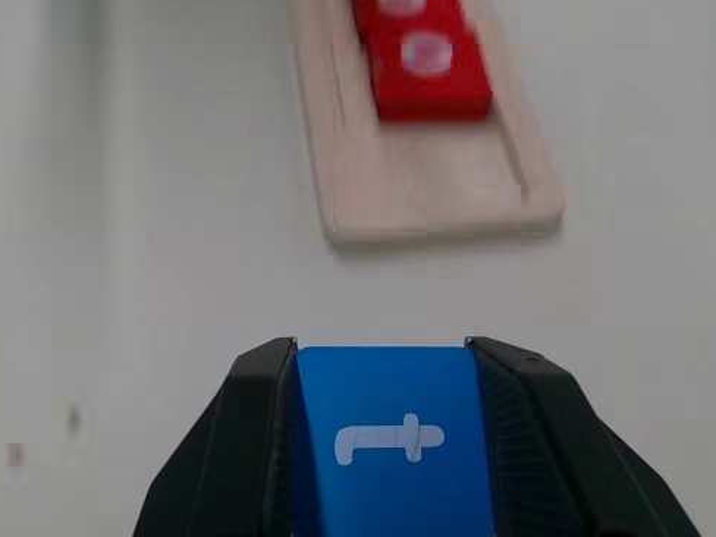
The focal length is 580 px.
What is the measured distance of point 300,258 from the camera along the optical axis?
0.14 m

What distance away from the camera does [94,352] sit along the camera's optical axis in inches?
4.74

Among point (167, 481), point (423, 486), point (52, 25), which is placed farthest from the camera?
point (52, 25)

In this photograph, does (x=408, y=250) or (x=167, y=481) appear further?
(x=408, y=250)

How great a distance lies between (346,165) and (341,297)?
0.124 ft

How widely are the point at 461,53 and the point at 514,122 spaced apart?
0.02 meters

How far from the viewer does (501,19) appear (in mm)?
182

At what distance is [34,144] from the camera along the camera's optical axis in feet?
0.48

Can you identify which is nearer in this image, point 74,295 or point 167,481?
point 167,481

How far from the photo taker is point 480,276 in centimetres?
14.1

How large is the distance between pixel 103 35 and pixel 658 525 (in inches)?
7.04

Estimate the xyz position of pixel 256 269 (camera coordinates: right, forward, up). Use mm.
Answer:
(-24, 135, 0)

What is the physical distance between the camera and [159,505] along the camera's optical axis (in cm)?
6.1

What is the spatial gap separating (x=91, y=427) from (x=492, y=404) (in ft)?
0.26

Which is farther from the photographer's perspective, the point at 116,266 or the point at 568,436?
the point at 116,266

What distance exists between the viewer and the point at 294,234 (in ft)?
0.46

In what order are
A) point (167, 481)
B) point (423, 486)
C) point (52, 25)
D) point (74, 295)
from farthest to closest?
point (52, 25) > point (74, 295) > point (423, 486) > point (167, 481)

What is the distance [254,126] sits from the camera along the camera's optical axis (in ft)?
0.51

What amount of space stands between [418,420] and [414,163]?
8.2cm

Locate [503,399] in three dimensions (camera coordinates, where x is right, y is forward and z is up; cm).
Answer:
(2.1, 8.3, -1.9)

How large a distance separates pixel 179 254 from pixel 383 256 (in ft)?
0.16

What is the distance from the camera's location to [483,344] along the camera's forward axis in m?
0.10

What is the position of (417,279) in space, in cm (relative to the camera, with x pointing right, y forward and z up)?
(1.4, 13.8, -0.3)
